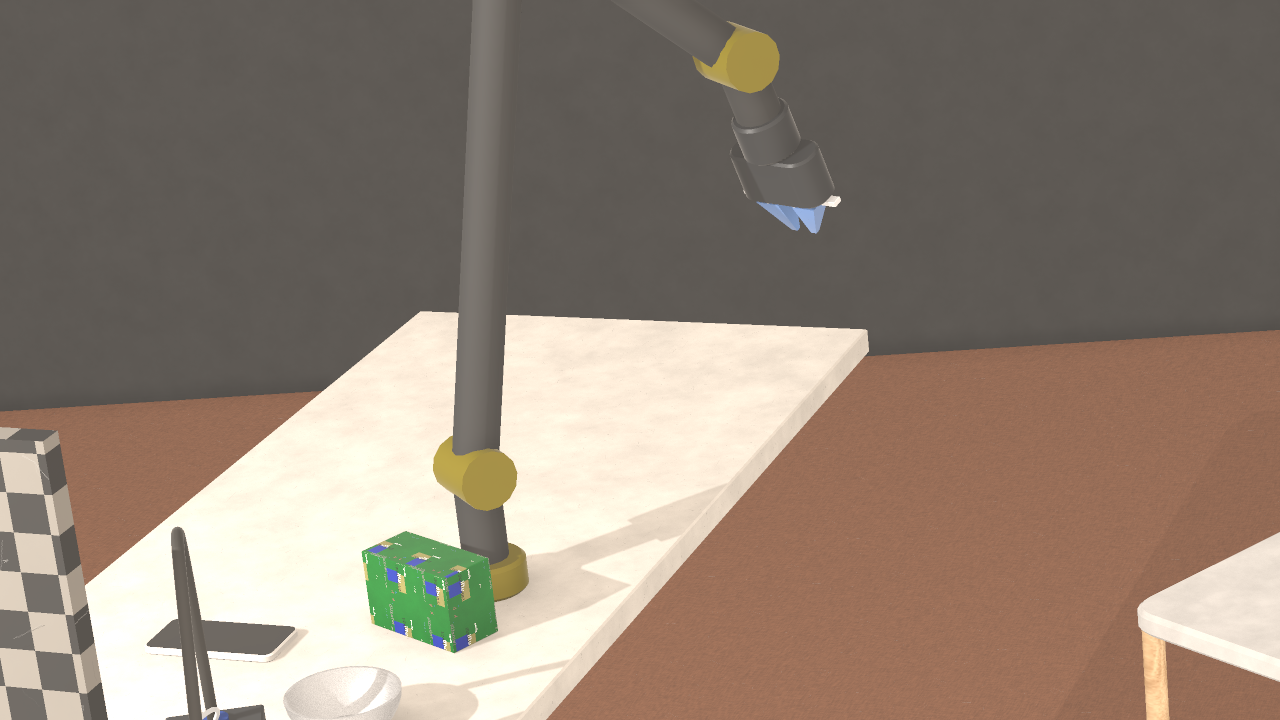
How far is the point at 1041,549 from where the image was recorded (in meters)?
5.52

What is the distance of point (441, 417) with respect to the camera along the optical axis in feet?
12.72

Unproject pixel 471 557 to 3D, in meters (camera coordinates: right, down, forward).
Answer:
(-0.162, 0.190, 3.298)

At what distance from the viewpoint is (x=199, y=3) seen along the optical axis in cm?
629.5

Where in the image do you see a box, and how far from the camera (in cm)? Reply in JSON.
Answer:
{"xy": [430, 591], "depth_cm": 327.9}

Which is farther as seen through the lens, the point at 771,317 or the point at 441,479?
the point at 771,317

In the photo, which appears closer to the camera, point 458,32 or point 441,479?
point 441,479

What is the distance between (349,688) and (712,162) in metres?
3.23

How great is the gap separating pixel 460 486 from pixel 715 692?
1880mm

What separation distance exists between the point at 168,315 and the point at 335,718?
351.9 cm

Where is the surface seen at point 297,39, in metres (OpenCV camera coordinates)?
(-0.630, -0.590, 6.303)

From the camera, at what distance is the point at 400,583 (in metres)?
3.31

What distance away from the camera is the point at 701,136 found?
630.0cm

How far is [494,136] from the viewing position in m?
3.26

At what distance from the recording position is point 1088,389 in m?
6.15

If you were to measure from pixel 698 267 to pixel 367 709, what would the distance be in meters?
3.28

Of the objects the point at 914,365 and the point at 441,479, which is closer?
the point at 441,479

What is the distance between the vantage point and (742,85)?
334.2cm
